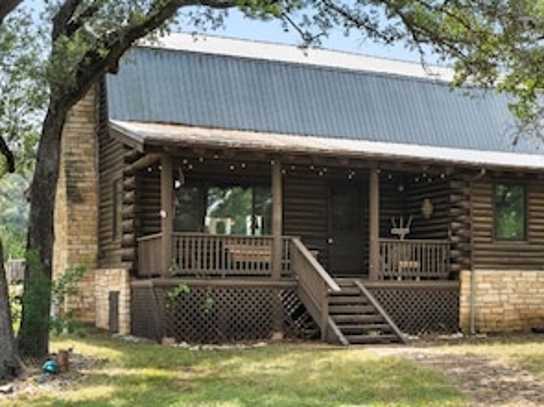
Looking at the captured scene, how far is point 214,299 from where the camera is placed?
57.0 ft

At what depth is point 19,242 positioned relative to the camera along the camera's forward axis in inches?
631

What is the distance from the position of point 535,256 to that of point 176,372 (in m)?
11.0

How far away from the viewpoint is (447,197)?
20.3m

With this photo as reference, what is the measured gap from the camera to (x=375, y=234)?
1839 cm

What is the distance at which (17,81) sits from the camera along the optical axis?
21.0 metres

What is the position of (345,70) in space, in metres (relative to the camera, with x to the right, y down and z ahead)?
(1.94, -3.48, 22.69)

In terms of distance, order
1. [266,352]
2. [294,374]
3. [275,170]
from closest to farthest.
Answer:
[294,374]
[266,352]
[275,170]

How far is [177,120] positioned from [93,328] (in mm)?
5549

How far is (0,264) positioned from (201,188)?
878 cm

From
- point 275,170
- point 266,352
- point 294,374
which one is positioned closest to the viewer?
point 294,374

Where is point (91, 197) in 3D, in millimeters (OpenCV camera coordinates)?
(-4478, -125, 22150)

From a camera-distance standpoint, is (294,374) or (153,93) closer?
(294,374)

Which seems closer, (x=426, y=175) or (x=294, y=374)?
(x=294, y=374)

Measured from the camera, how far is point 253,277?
17865 mm

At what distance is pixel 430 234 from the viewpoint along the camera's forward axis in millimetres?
20922

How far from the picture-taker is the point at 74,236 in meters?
22.0

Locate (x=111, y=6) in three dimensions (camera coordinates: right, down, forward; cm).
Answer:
(-261, -323, 1464)

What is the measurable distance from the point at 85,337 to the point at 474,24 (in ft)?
33.9

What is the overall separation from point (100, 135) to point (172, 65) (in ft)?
8.74

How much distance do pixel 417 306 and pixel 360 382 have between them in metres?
8.14

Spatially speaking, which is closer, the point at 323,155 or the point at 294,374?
the point at 294,374

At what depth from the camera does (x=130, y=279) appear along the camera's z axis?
19.1 metres
